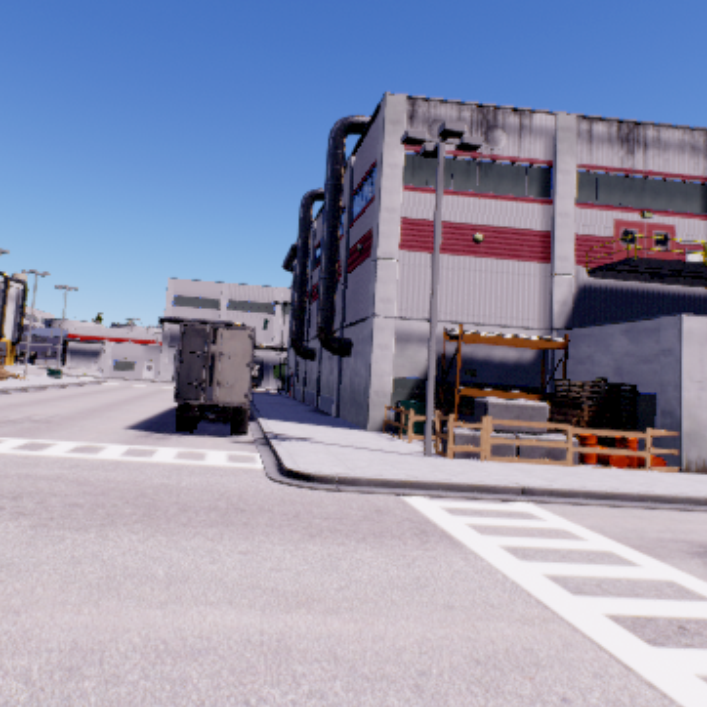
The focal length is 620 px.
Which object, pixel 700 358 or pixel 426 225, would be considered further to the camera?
pixel 426 225

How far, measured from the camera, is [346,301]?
34.8 metres

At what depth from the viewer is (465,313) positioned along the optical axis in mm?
28112

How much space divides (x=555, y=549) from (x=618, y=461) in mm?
11047

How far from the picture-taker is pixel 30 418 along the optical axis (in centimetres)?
2331

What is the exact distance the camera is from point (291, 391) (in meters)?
58.9

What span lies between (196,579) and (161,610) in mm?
1024

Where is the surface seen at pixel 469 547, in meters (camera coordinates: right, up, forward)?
(1.71, -2.91, 10.01)

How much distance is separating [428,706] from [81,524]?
6138 mm

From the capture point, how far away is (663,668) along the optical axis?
6.28m

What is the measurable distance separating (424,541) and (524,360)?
64.7ft

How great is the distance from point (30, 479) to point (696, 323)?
64.2 ft

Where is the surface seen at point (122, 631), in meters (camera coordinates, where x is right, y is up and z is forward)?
(-2.12, -2.51, 5.71)

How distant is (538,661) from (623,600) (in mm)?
2603

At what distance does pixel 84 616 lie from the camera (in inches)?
234

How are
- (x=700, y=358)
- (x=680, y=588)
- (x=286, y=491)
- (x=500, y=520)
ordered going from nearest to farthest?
(x=680, y=588)
(x=500, y=520)
(x=286, y=491)
(x=700, y=358)

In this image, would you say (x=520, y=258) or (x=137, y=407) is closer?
(x=520, y=258)

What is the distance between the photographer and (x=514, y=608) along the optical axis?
7.49m

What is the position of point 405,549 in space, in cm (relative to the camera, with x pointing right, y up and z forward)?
(71, -283, 953)

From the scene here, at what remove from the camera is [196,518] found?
400 inches

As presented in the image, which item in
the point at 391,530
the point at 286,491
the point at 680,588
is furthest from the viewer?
the point at 286,491

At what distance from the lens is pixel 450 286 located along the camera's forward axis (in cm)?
2801

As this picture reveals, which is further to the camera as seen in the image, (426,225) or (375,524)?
(426,225)
